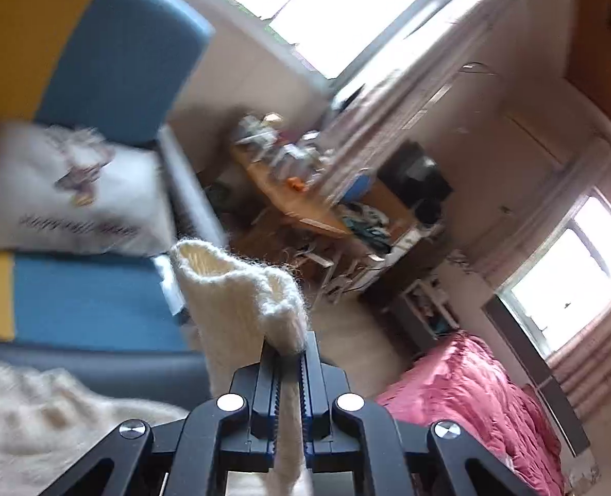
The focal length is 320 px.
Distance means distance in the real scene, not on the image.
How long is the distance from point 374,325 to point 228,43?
2.062 m

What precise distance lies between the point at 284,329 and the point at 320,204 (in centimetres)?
132.0

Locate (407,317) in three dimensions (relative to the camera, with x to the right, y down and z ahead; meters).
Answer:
(0.844, 0.566, 2.468)

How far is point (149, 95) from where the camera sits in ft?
2.290

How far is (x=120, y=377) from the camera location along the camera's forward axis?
291 mm

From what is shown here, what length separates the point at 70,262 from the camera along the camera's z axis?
52.0 centimetres

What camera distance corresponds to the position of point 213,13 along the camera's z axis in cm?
84.8

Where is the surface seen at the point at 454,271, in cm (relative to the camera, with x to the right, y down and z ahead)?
(128.2, 19.2, 250.2)

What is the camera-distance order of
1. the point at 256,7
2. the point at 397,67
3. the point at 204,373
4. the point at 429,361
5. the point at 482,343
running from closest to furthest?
1. the point at 204,373
2. the point at 256,7
3. the point at 397,67
4. the point at 429,361
5. the point at 482,343

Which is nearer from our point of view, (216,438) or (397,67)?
(216,438)

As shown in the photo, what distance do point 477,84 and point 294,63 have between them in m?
1.533

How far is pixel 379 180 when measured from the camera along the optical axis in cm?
230.0

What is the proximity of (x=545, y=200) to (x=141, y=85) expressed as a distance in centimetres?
289.7

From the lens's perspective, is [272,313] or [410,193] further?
[410,193]

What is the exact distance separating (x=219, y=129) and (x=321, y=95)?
0.554 m

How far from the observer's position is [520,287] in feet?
7.780

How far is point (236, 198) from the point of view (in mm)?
1372

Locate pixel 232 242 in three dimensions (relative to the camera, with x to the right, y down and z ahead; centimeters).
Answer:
(-27.7, -2.0, 117.5)

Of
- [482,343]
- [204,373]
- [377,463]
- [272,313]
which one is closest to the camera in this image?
[377,463]

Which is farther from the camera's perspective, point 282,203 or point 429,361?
point 429,361

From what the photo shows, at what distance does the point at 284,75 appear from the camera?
1221 millimetres

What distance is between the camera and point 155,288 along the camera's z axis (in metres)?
0.665

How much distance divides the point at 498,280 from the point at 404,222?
3.763 ft
